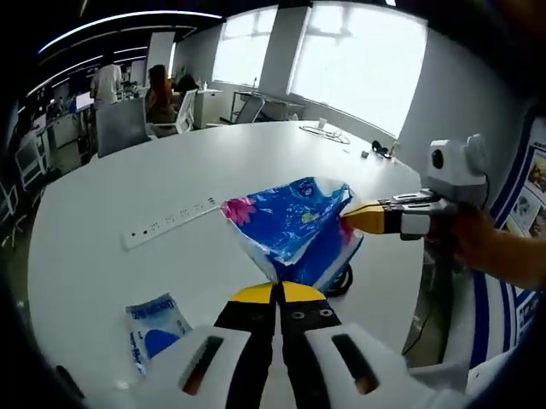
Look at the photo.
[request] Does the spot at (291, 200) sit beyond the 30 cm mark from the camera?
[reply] no
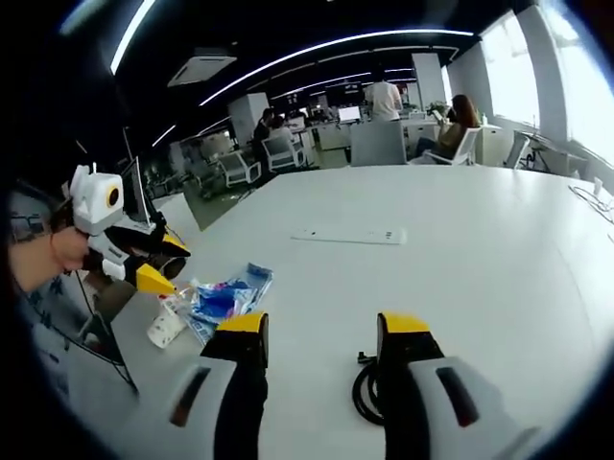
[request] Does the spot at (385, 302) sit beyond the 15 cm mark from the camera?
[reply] yes
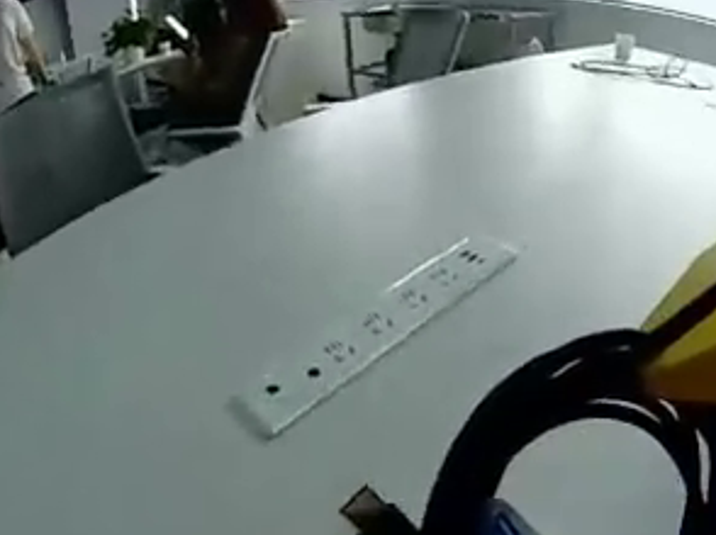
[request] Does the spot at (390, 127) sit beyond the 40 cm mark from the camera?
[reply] yes
